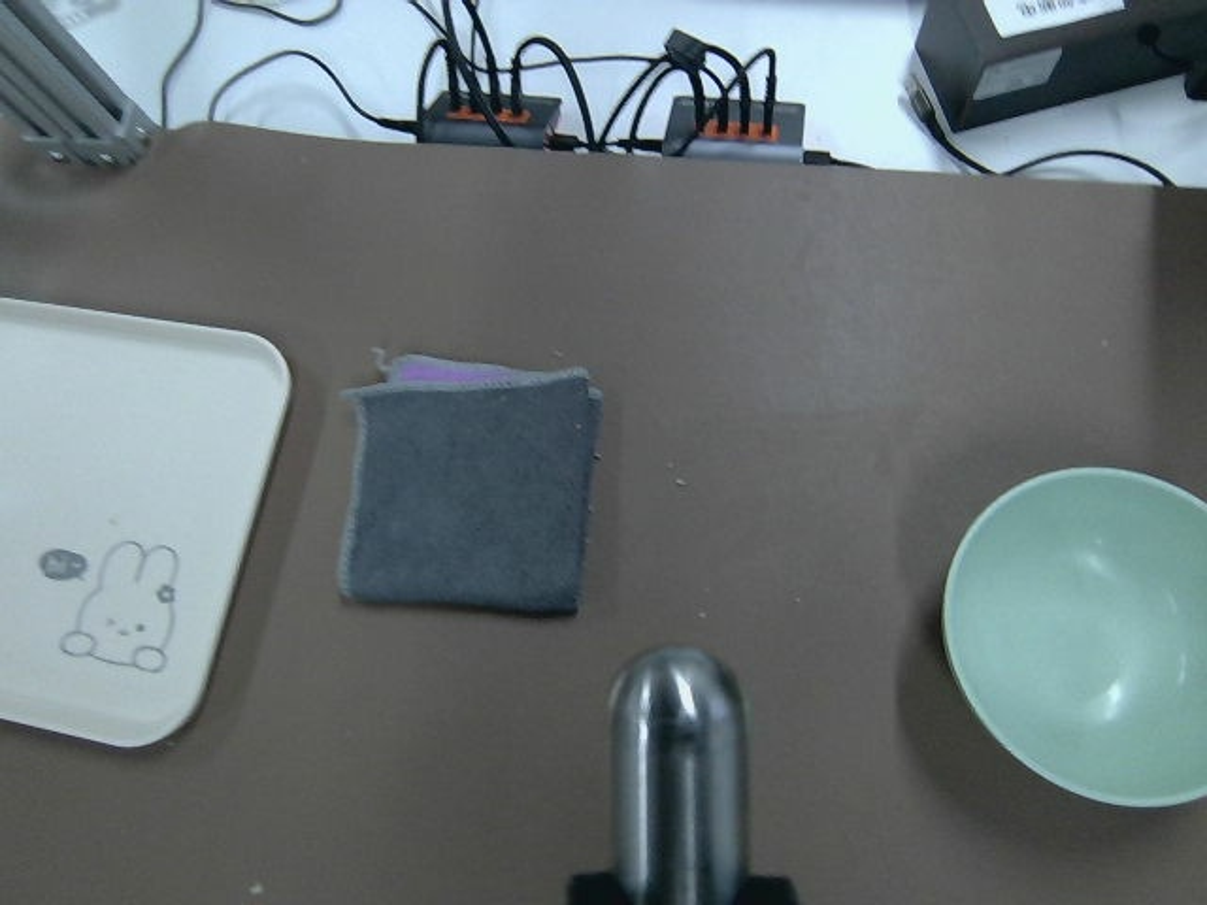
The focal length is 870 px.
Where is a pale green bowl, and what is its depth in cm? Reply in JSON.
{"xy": [1075, 604], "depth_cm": 40.2}
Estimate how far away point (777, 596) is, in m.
0.423
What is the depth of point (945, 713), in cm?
40.0
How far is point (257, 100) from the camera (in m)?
0.672
